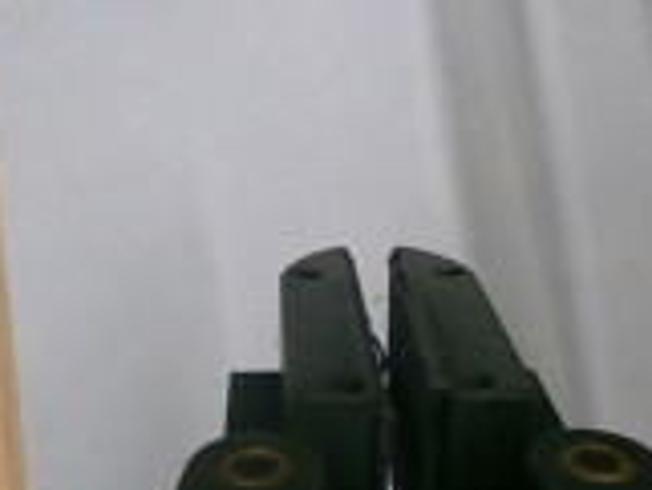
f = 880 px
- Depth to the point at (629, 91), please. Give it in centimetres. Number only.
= 16.9
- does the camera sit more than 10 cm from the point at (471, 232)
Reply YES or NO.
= YES
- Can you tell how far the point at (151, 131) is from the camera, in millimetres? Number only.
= 169
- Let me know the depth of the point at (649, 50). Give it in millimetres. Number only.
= 171
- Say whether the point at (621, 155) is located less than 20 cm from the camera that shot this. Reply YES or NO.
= YES
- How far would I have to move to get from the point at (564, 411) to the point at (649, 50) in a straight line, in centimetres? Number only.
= 7.0
